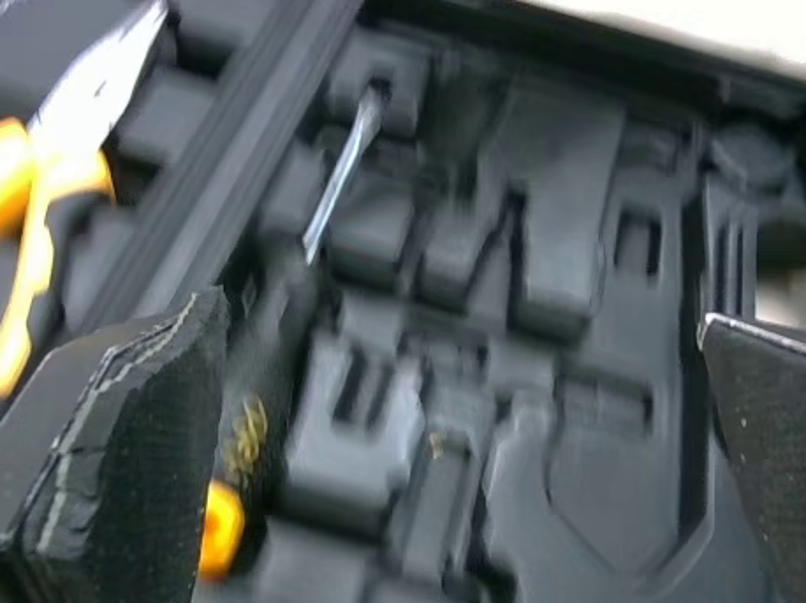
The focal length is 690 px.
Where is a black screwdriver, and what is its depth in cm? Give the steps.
Pixel: (266, 352)
Opposite edges: (246, 319), (307, 337)
Apparent span = √((307 - 246)² + (337 - 319)²) = 64 px
Actual span ≈ 1.6 cm
Distance from the camera = focal length × actual span / apparent span = 690 × 1.6 / 64 = 17.2 cm
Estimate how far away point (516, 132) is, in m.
0.237
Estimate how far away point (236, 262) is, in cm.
19.0
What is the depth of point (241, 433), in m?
0.160
